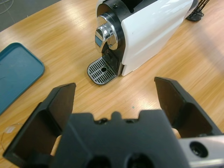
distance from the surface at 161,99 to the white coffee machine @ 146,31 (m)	0.146
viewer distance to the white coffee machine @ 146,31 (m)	0.191
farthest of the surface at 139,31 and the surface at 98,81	surface at 98,81
